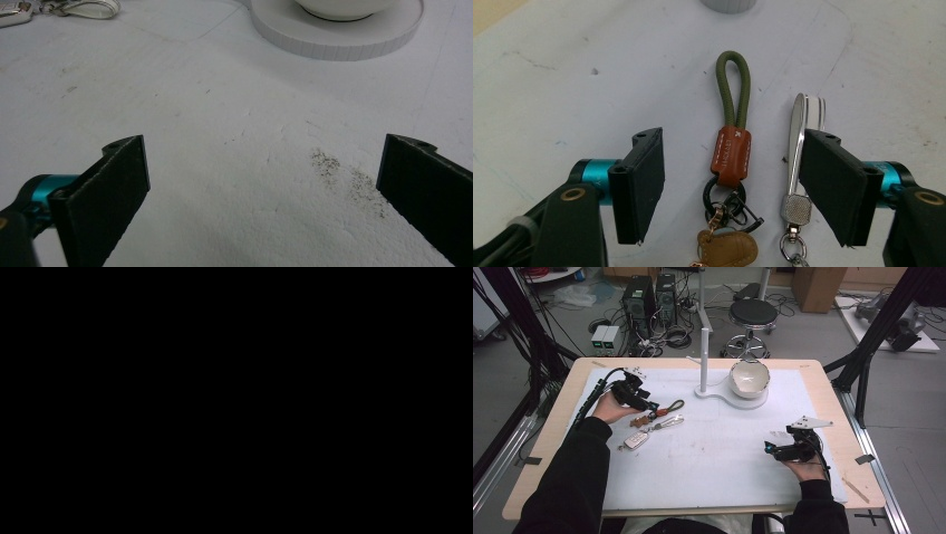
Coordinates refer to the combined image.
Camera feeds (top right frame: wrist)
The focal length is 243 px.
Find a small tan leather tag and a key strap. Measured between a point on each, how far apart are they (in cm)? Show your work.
Small tan leather tag: pixel (727, 247), depth ≈ 13.9 cm
Key strap: pixel (732, 127), depth ≈ 16.2 cm
Gap in the image plane ≈ 7.0 cm
Depth gap = 16.2 - 13.9 = 2.3 cm
Straight-line distance = √(gap in the image plane² + depth gap²) = √(7.0² + 2.3²) = 7.4 cm
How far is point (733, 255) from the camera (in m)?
0.138
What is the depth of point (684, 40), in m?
0.200
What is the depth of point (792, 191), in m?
0.152
